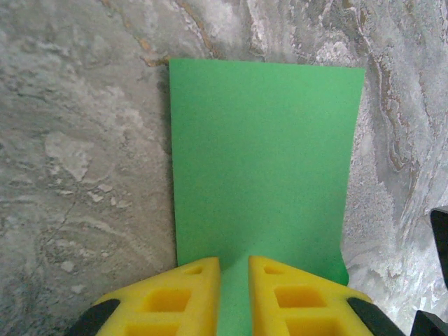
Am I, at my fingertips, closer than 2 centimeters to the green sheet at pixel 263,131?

no

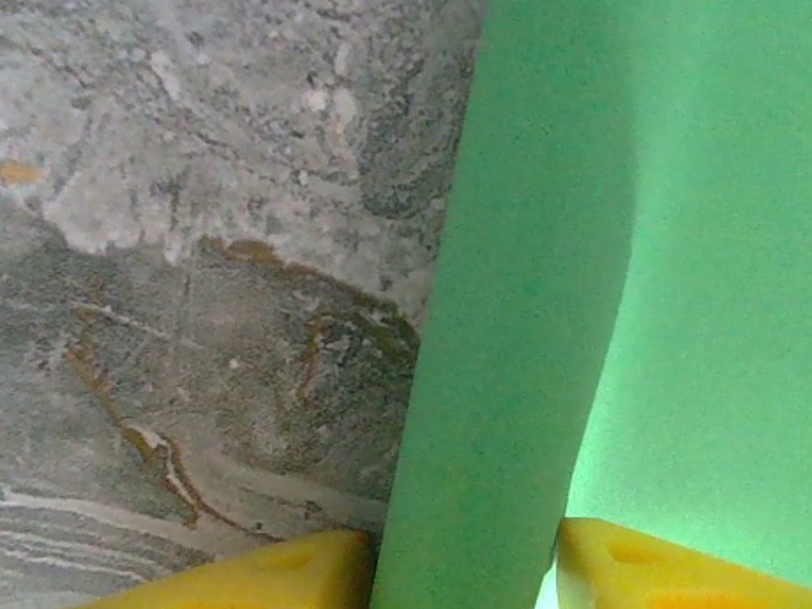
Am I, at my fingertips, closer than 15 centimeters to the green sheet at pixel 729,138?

yes

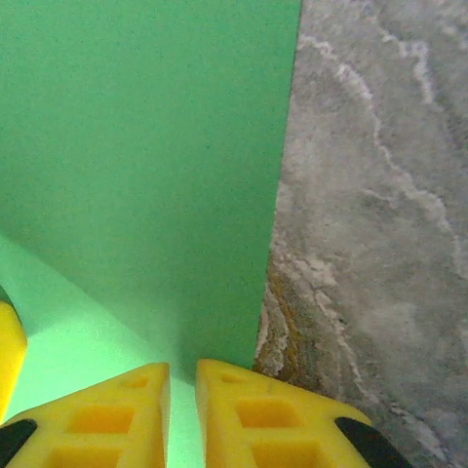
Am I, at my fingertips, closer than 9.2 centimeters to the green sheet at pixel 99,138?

yes

